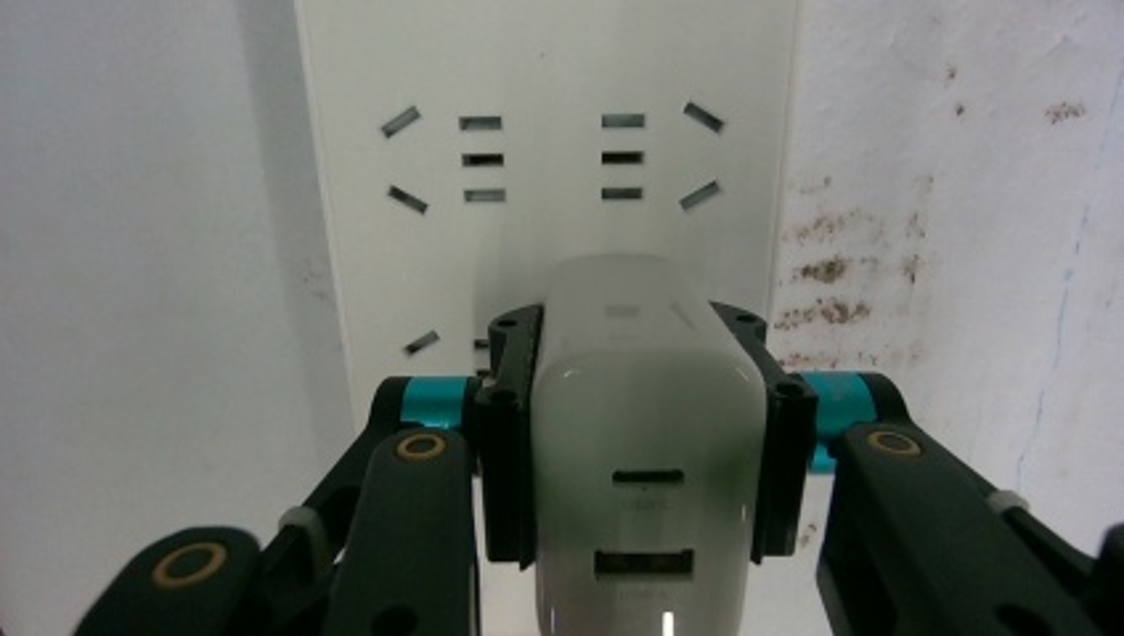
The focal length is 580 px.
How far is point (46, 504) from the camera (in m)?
0.16
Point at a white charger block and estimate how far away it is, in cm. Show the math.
Pixel: (650, 385)
Edge pixels: (534, 446), (762, 446)
Size in the image = 762 - 534 = 228 px
Real size: about 2.9 cm
Depth = focal length * real size / size in the image = 580 * 2.9 / 228 = 7.4 cm
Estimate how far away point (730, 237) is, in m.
0.11
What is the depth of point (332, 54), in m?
0.10
